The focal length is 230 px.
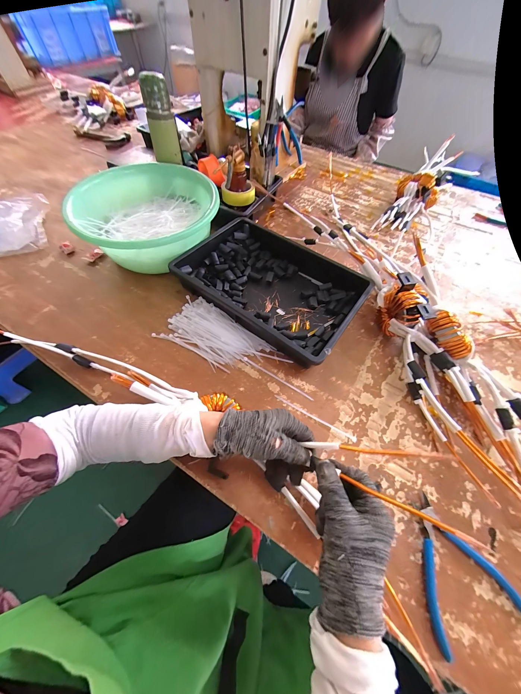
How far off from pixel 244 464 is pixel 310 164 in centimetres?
104.3

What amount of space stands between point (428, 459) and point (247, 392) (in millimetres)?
307

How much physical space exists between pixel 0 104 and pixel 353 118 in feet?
5.41

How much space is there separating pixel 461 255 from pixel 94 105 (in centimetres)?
144.3

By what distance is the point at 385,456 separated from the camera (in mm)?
355

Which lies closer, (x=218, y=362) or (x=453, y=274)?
(x=218, y=362)

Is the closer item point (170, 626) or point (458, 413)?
point (170, 626)

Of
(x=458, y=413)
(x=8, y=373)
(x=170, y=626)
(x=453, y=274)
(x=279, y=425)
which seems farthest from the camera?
(x=8, y=373)

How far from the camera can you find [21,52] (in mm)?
1038

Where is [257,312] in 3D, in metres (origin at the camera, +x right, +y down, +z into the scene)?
(-0.007, -0.072, 0.474)

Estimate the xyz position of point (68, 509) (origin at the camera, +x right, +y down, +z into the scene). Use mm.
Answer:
(-751, 634, 880)

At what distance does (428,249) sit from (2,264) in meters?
1.07

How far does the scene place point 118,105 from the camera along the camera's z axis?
3.009ft

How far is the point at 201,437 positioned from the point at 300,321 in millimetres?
309

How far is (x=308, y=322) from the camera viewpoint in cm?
48.0

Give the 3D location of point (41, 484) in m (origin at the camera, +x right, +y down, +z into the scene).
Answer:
(-0.242, 0.152, 0.249)

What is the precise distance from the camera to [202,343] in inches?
17.27

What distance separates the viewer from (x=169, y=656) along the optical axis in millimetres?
283

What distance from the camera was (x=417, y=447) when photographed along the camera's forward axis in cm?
36.5

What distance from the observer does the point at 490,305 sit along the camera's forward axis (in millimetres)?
526

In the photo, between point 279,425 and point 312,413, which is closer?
point 279,425

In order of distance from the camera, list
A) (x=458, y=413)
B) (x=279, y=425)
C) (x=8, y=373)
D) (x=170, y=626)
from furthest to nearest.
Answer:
(x=8, y=373) > (x=458, y=413) > (x=170, y=626) > (x=279, y=425)

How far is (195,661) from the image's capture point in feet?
0.96
